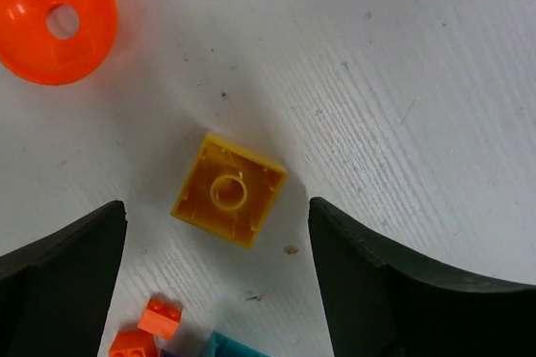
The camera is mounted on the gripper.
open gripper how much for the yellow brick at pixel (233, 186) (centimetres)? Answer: Approx. 3.1 cm.
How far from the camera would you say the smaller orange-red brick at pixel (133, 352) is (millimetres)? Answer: Approx. 156 mm.
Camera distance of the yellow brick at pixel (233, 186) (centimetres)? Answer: Approx. 13.7 cm.
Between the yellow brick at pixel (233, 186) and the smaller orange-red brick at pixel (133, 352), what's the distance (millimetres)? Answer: Approx. 84 mm.
